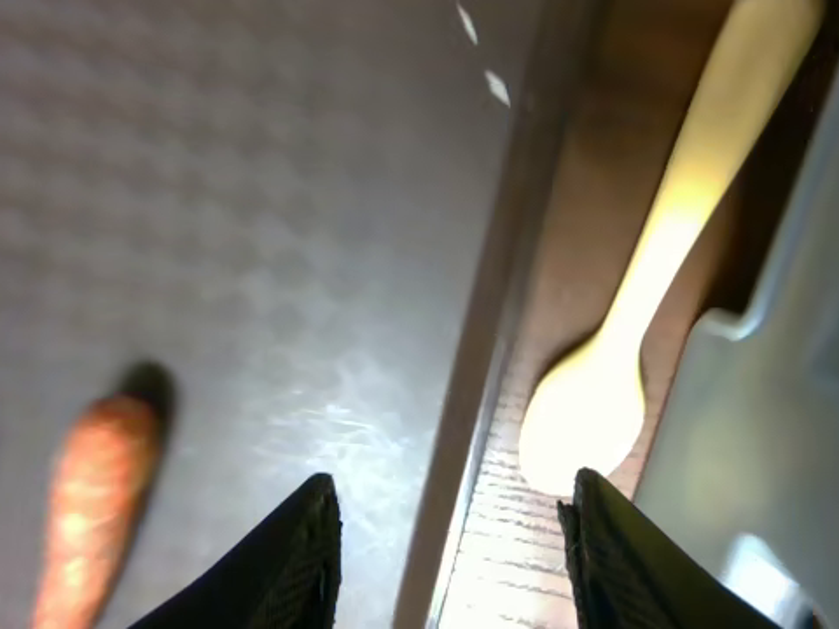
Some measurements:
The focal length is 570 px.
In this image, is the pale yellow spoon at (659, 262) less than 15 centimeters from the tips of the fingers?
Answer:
yes
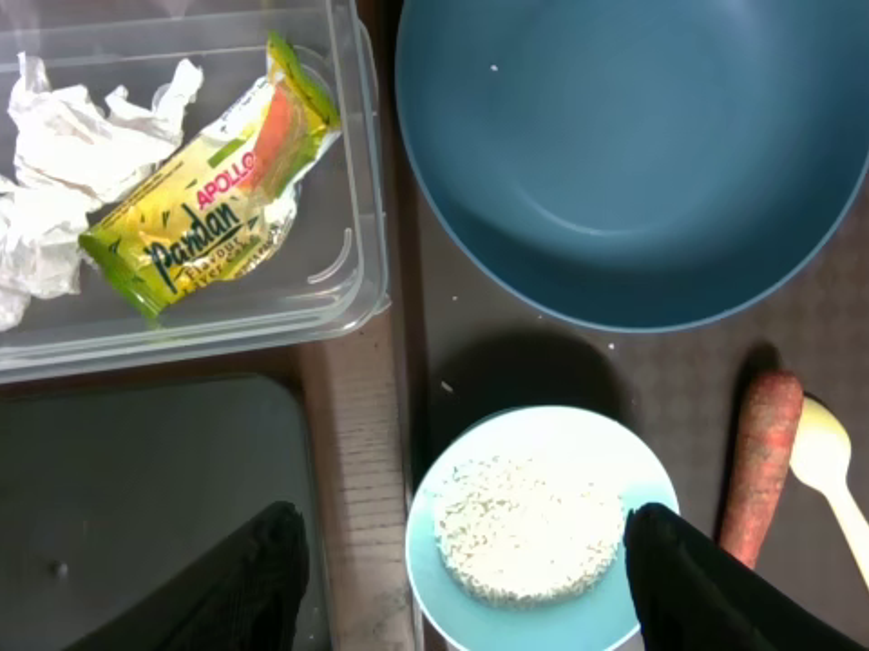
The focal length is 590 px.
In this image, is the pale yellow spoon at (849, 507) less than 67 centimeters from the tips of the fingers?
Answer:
yes
